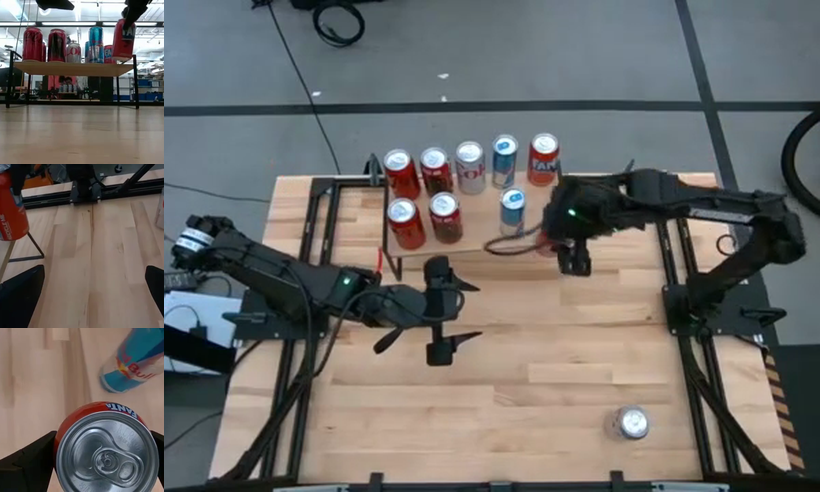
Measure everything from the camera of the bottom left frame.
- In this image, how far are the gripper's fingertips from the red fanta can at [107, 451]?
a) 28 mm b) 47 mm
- a
